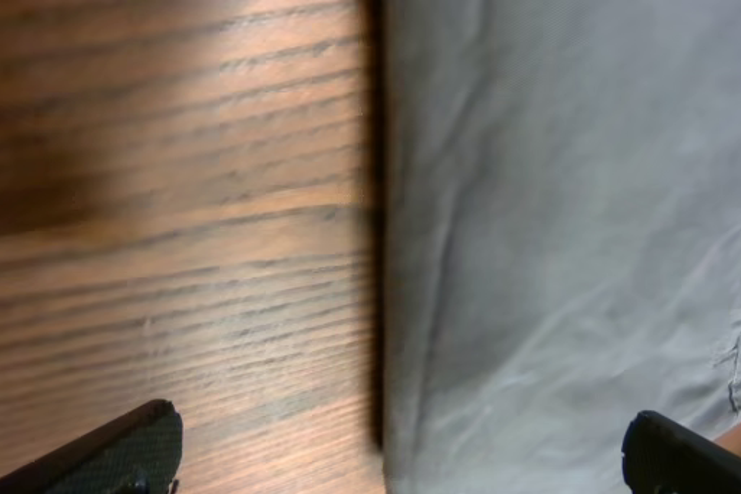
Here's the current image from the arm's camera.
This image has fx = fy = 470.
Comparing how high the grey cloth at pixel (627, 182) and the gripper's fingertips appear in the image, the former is higher.
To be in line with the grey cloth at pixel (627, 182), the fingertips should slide 85 mm to the right.
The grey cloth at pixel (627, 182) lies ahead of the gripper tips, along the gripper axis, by 102 mm.
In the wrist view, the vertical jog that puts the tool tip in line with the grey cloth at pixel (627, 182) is 21 mm up.
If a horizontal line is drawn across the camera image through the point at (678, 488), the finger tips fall above it.
